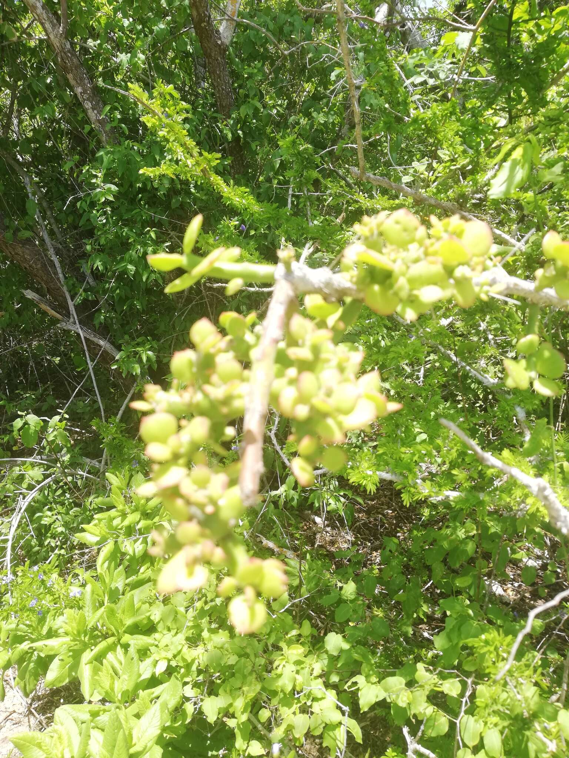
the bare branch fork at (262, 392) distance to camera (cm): 20.1
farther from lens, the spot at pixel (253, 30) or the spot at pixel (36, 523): spot at pixel (36, 523)
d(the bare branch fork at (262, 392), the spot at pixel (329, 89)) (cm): 92.6
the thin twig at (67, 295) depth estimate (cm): 107.8
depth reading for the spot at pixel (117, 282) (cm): 101.5
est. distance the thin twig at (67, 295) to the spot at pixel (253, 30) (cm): 60.4
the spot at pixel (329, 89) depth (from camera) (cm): 95.4
